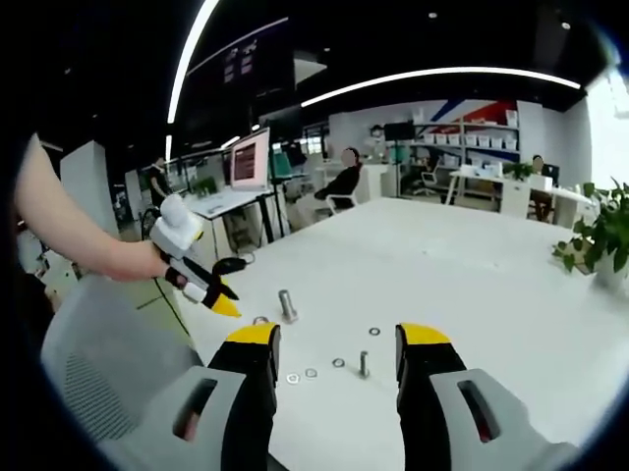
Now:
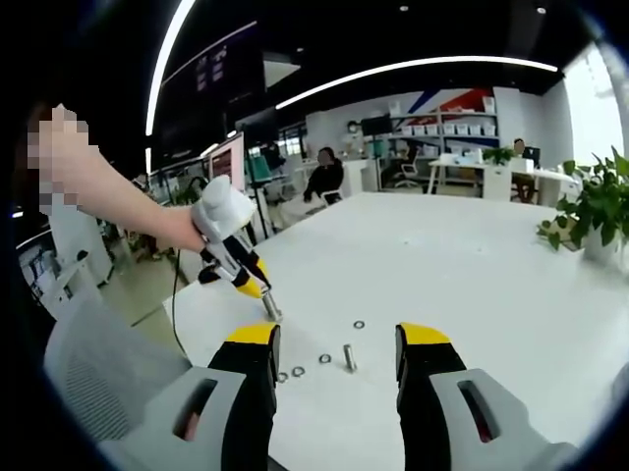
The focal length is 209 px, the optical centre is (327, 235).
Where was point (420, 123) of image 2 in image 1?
[442, 131]
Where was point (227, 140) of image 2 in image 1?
[252, 134]
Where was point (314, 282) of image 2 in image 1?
[331, 284]
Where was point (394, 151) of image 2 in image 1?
[415, 158]
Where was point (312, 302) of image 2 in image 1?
[328, 305]
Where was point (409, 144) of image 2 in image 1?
[430, 152]
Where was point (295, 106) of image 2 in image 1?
[319, 105]
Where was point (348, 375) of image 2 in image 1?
[360, 380]
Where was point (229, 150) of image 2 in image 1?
[253, 144]
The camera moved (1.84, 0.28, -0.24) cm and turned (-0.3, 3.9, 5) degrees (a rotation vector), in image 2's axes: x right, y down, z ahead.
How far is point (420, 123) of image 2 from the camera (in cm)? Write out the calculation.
Same point in image 1: (442, 131)
Lens distortion: too large to triangulate
Estimated depth ~ 407.0 cm
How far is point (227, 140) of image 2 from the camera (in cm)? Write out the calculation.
Same point in image 1: (252, 134)
Lens distortion: too large to triangulate
Estimated depth ~ 75.6 cm
